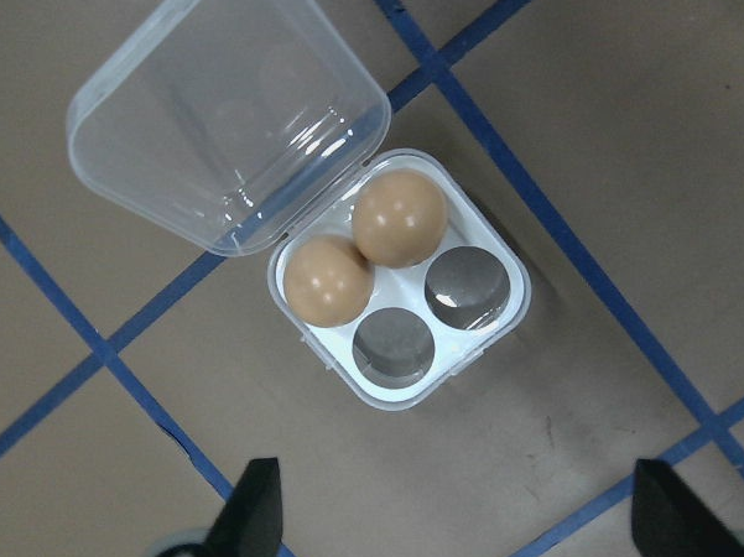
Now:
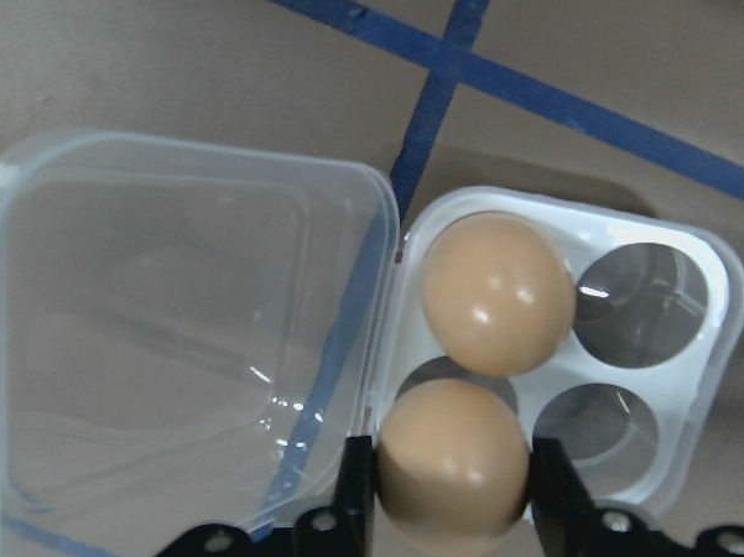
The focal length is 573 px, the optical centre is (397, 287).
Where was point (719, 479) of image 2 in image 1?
[483, 415]
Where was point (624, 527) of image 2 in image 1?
on the gripper
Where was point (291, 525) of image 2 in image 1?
on the gripper
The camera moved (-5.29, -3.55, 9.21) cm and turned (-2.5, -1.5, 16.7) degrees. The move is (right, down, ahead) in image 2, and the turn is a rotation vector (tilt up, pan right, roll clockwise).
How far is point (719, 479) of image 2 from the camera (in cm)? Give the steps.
In image 1: (483, 415)
Lens distortion: small
Without the rotation = (483, 415) rotated by (2.5, 1.5, -16.7) degrees = (527, 358)
Disparity in x = 527 - 719 = -192 px
Pixels from centre = 527 - 397 = 130 px
Depth = (focal length · move right - pixels from centre · move ahead) / disparity = (573 · (-5.29) - 130 · 9.21) / (-192) = (-3031.17 - 1197.3) / (-192) = -4228.47 / (-192) = 22.0 cm
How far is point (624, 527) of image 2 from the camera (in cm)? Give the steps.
In image 1: it moves with the camera, so can't triangulate
Depth ≈ 10.5 cm
